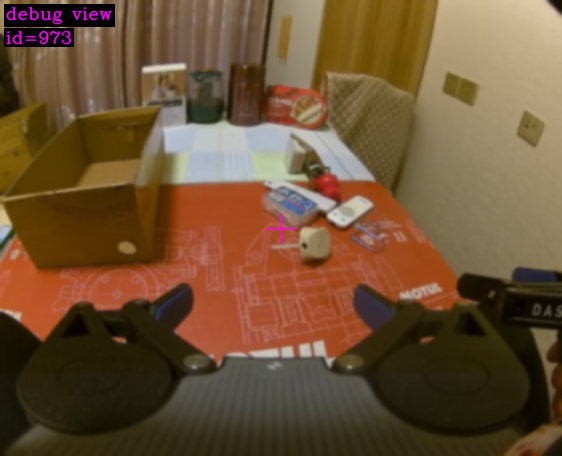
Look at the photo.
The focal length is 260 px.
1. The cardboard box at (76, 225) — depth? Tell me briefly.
It's 0.258m away.
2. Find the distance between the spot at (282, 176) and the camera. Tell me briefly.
Its depth is about 0.557m.
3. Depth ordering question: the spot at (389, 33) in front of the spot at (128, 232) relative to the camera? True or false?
False.
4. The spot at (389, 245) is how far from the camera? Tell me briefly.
Roughly 0.421m.
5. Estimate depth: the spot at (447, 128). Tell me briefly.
0.814m from the camera.
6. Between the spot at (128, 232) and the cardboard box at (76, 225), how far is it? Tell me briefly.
Roughly 0.073m in a straight line.
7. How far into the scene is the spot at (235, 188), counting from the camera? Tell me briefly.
0.504m from the camera.
